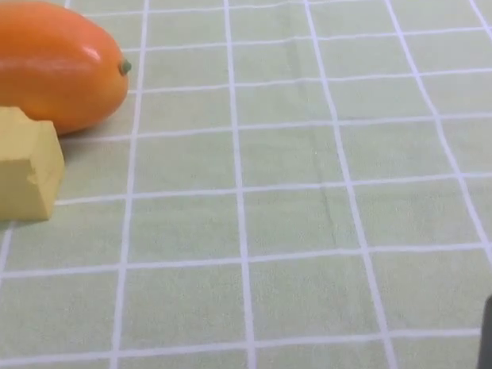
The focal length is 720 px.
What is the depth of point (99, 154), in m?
0.347
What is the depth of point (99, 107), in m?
0.333
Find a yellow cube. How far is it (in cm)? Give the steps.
Position in the image: (4, 167)
Edge pixels: (3, 107), (3, 220)
Size in the image = 220 − 107 = 113 px
Actual size ≈ 4.9 cm
Depth = focal length × actual size ÷ size in the image = 720 × 4.9 ÷ 113 = 31.2 cm
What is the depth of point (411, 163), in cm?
33.4
